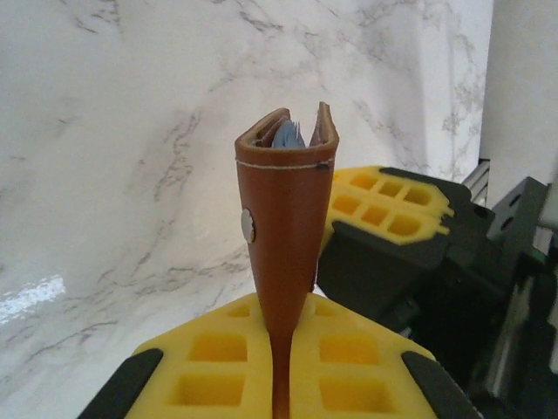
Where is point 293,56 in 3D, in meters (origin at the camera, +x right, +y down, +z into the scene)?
(0.009, -0.085, 0.191)

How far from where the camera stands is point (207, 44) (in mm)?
150

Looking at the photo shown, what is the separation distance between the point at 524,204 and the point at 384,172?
54mm

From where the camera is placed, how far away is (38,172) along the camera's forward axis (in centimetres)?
11.1

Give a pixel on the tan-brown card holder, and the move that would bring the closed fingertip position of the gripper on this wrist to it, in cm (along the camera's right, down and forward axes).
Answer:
[283,227], offset (0.0, -2.6, -3.3)

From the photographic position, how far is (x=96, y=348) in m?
0.135

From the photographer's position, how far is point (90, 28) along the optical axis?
0.378 ft

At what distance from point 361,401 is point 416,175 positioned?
0.110 meters

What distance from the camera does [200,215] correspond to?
16.2 centimetres

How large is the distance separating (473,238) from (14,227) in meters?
0.152

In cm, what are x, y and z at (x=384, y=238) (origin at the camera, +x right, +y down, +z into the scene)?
(3.7, 1.1, 11.9)

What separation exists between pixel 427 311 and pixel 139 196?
0.121 metres

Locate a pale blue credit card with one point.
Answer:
(284, 135)

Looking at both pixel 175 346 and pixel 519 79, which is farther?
pixel 519 79

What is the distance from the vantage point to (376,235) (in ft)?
0.397

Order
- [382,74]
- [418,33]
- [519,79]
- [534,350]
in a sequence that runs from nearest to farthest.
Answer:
[534,350], [382,74], [418,33], [519,79]

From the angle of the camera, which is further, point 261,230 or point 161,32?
point 161,32

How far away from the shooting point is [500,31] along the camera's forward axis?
0.534 metres

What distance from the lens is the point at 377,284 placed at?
0.124 m
